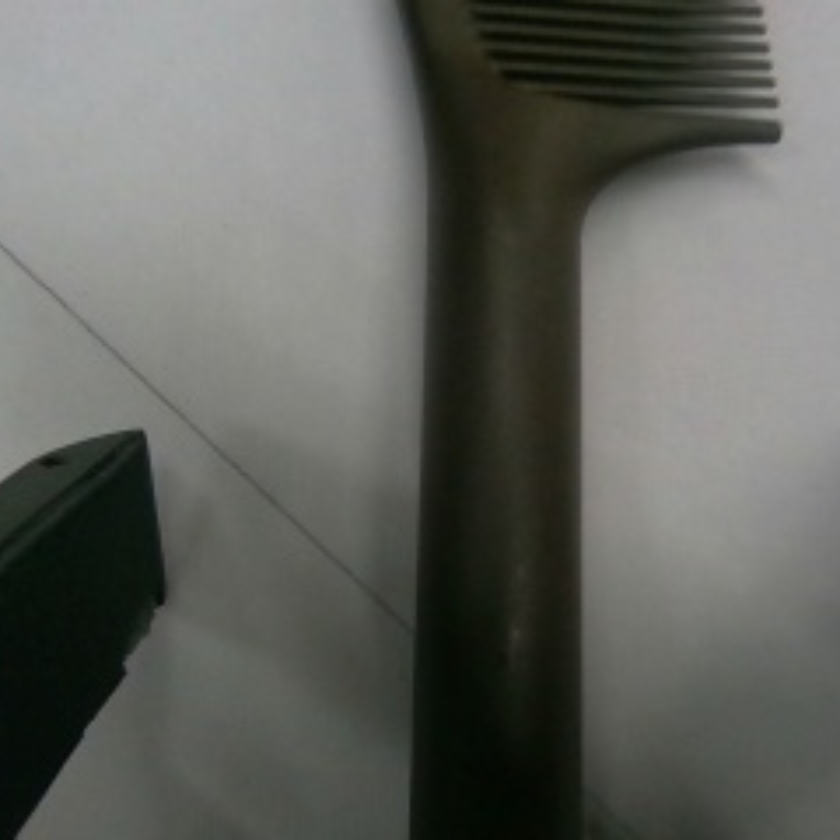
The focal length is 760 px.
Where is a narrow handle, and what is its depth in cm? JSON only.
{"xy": [498, 775], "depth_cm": 7.2}
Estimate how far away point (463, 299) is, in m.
0.089
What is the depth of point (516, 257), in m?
0.089
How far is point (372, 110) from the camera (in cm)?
10.4
